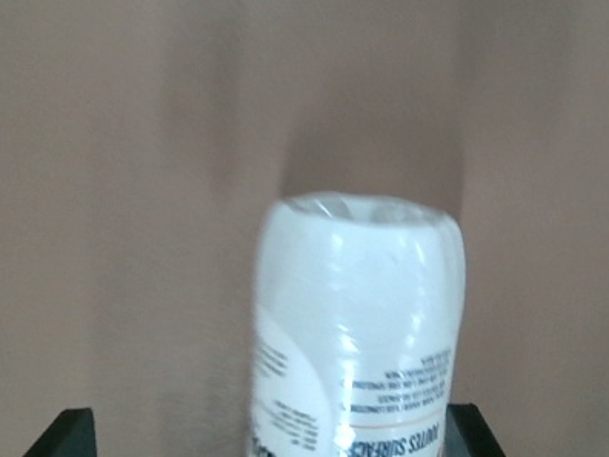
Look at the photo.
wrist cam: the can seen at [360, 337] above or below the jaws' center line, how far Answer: Up by 11 mm
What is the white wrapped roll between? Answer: It is between the two dark gripper fingers at the bottom of the photo.
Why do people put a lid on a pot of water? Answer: A lid traps heat, so the water comes to a boil faster.
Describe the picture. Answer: A blurry close-up shows a white, plastic-wrapped cylinder with printed text in front of a plain brownish surface, with dark gripper tips at the bottom edge.
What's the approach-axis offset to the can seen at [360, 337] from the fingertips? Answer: 31 mm
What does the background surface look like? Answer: It is a plain brownish-beige surface with soft shadows on it.
